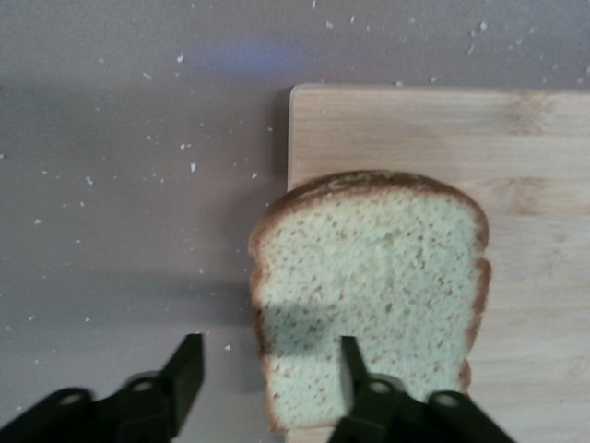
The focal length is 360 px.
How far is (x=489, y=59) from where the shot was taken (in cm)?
15.0

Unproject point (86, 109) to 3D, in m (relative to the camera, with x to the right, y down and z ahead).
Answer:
(-0.089, -0.048, 0.148)

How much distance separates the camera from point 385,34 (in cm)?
14.3

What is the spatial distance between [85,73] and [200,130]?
0.049 metres

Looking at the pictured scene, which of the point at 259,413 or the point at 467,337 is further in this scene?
the point at 259,413

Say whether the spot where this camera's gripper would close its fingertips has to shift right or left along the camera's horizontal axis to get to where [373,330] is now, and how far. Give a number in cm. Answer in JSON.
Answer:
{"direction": "right", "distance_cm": 4.7}

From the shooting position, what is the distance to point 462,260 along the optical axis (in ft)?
0.505

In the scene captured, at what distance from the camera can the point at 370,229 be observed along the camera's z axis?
5.72 inches

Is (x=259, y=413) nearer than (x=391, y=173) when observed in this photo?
No

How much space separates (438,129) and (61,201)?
17.2 centimetres

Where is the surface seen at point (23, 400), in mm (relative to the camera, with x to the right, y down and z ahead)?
(-169, 109, 219)

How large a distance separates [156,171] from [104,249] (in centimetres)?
5.1

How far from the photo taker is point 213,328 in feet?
0.669

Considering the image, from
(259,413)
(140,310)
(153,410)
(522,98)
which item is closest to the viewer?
(153,410)

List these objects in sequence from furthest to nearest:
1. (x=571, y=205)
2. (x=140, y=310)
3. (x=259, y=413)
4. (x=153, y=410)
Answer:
1. (x=259, y=413)
2. (x=140, y=310)
3. (x=571, y=205)
4. (x=153, y=410)

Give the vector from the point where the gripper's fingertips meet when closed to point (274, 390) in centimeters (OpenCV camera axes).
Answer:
(-0.1, 2.7, 1.9)

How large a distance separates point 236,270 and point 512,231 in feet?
0.454

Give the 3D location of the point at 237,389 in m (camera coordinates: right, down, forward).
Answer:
(-0.038, 0.107, 0.227)

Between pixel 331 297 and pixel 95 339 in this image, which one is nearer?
pixel 331 297

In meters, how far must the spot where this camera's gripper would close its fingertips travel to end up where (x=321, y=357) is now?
0.026

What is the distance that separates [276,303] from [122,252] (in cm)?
8.4

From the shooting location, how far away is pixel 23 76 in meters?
0.142

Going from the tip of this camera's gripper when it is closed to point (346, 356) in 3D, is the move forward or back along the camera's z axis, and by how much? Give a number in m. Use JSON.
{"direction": "back", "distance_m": 0.026}

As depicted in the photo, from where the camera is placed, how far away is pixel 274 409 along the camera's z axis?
0.189 metres

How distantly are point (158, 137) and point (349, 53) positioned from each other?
0.089 m

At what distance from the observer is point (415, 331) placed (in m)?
0.170

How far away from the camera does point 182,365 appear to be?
0.129m
